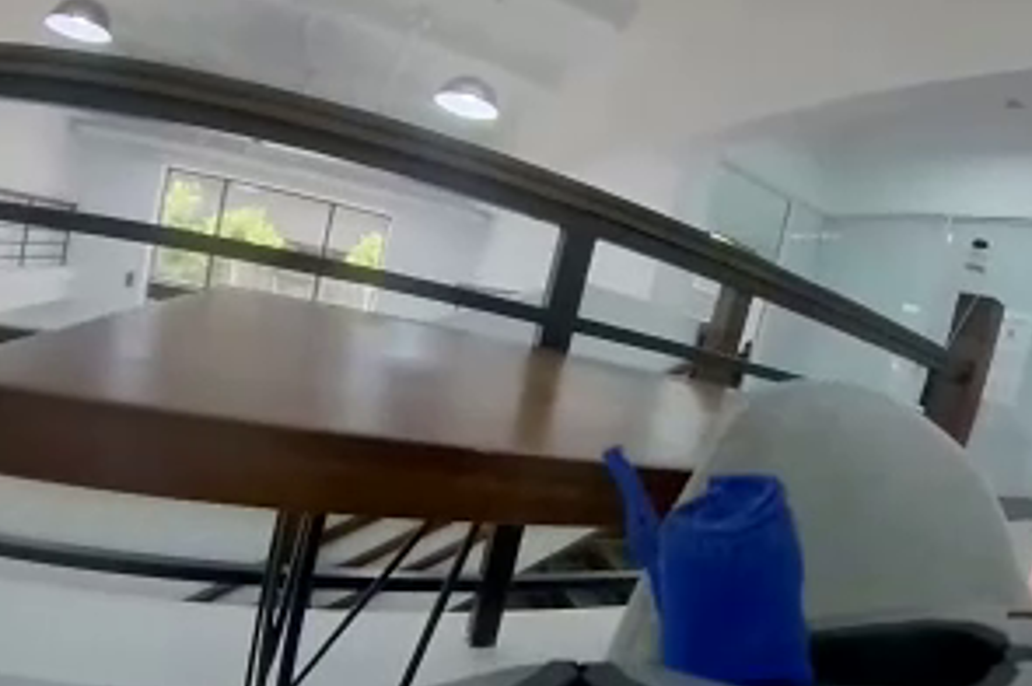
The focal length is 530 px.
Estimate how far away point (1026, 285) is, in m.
2.91
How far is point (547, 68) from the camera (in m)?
4.90
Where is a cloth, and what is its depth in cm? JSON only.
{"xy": [736, 582], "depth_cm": 13.4}
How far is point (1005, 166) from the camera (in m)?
2.92
